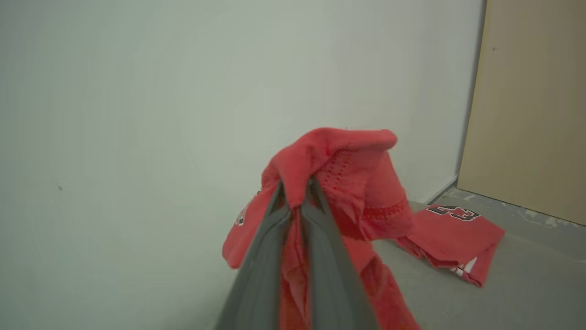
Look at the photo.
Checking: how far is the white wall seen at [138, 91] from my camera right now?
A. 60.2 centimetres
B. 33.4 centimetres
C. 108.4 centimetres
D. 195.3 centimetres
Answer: B
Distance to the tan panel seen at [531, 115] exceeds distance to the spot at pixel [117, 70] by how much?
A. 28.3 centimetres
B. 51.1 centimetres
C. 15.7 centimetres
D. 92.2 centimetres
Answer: B
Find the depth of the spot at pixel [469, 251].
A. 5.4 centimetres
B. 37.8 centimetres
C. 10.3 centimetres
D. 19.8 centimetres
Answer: B
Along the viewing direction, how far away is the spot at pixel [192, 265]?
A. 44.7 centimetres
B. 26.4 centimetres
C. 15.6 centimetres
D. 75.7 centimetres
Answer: A
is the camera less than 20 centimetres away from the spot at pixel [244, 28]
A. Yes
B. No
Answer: B
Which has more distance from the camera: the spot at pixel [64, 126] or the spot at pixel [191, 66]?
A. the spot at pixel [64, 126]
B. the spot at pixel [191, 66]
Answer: B
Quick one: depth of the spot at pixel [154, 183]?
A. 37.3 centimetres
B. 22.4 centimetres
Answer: A
